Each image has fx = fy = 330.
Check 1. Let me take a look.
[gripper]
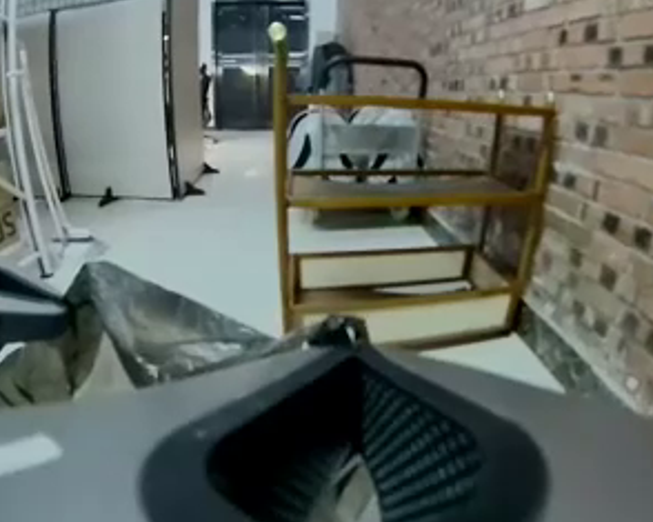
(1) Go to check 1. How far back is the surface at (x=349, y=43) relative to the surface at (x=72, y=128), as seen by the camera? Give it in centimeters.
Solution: 152
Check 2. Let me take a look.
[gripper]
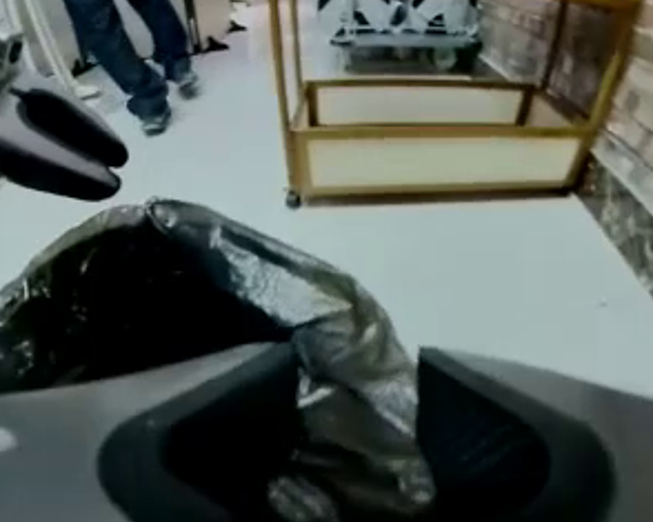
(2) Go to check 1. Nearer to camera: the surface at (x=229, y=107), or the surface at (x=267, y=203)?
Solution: surface at (x=267, y=203)
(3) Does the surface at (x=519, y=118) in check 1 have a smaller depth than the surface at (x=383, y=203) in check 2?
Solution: Nope
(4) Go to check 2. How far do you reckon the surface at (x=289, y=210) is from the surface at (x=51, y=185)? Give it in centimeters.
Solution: 54
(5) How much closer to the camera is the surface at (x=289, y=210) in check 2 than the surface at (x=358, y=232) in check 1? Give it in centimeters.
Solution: 96
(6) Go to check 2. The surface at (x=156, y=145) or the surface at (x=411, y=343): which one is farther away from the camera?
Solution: surface at (x=156, y=145)
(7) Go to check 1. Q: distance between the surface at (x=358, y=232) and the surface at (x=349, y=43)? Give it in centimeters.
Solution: 295
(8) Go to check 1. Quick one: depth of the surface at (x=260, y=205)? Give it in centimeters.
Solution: 201
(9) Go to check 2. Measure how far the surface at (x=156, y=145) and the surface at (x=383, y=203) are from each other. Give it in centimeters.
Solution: 74
